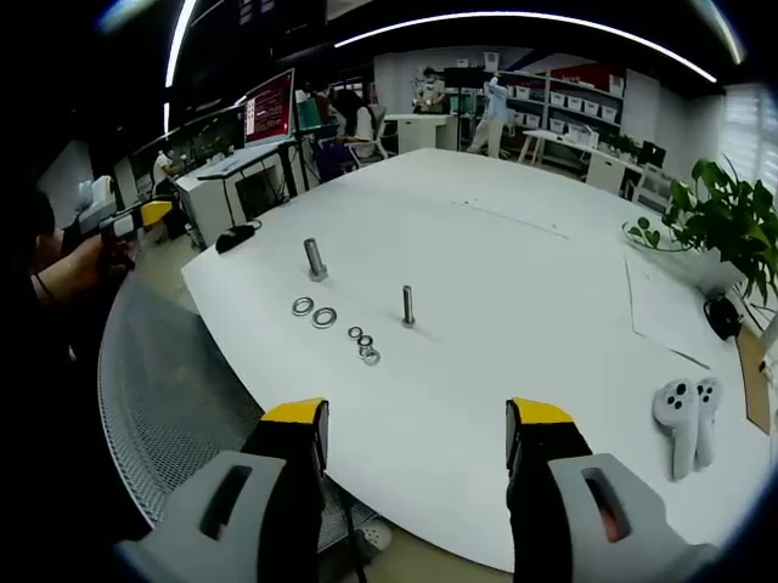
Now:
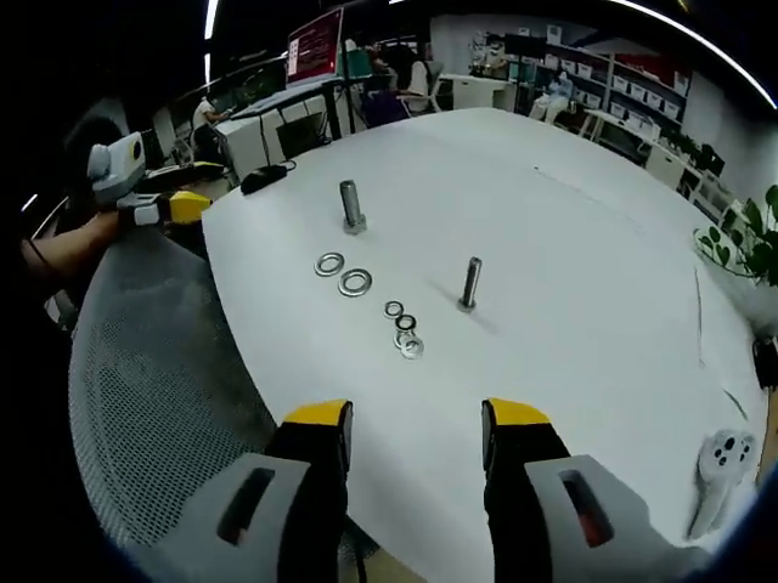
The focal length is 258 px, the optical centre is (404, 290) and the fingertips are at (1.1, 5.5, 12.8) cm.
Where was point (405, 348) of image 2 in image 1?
[366, 358]
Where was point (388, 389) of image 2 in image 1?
[357, 389]
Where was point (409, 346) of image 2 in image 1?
[369, 357]
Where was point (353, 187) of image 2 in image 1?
[314, 244]
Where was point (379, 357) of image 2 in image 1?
[347, 368]
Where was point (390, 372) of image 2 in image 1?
[356, 376]
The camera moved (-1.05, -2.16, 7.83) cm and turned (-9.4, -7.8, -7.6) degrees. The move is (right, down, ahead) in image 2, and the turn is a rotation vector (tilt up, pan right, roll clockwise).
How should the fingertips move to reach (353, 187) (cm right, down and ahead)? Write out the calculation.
Same point in image 1: (314, 244)
Lens distortion: small
With the camera's turn undone = (314, 244) rotated by (9.4, 7.8, 7.6) degrees = (358, 192)
Shift in x = 358 - 353 = 5 px, too small to triangulate
Depth by eye ≈ 27.5 cm
Right of the camera ≈ -5.9 cm
Down from the camera ≈ -11.8 cm
From the fingertips = (right, down, depth) - fingertips = (-5.9, -11.8, 27.5) - (1.1, 5.5, 12.8) = (-7.0, -17.3, 14.7) cm
Is that point where the fingertips would close? no
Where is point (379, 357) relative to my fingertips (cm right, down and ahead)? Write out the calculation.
Same point in image 1: (347, 368)
Lens distortion: too large to triangulate
Depth by eye ≈ 20.9 cm
Right of the camera ≈ -2.0 cm
Down from the camera ≈ 5.6 cm
From the fingertips = (right, down, depth) - fingertips = (-2.0, 5.6, 20.9) - (1.1, 5.5, 12.8) = (-3.1, 0.1, 8.1) cm
Is that point where the fingertips would close? no
